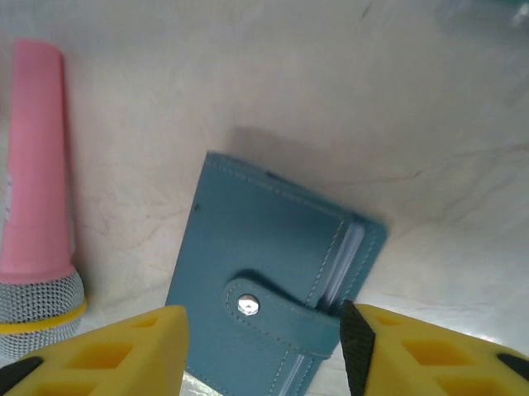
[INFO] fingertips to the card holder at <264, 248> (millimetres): 41
